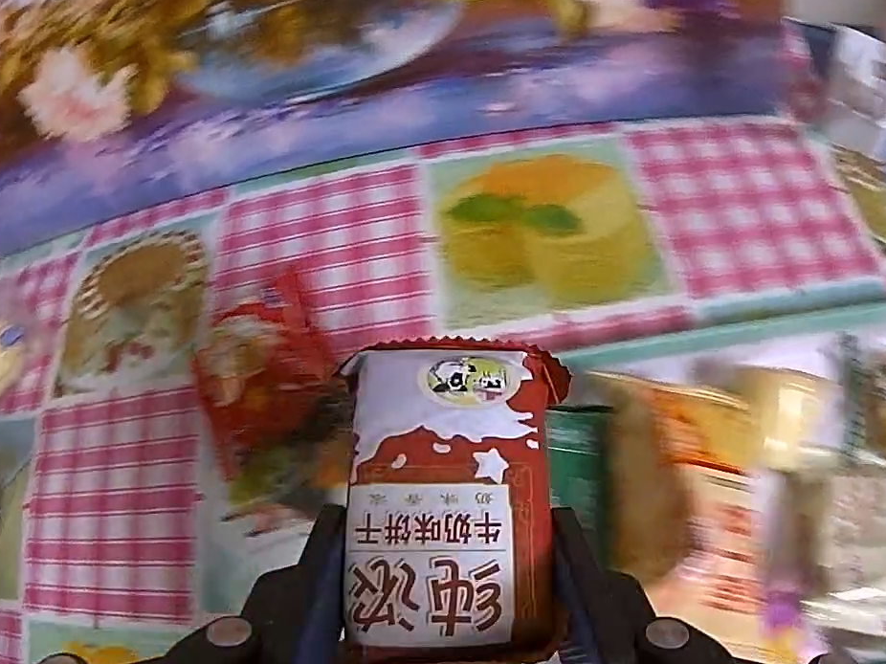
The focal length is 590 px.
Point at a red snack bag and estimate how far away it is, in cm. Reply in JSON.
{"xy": [448, 514], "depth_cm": 10.6}
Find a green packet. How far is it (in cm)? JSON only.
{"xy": [575, 428], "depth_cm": 22.1}
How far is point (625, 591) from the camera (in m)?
0.086
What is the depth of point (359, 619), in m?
0.098
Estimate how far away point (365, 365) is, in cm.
12.2
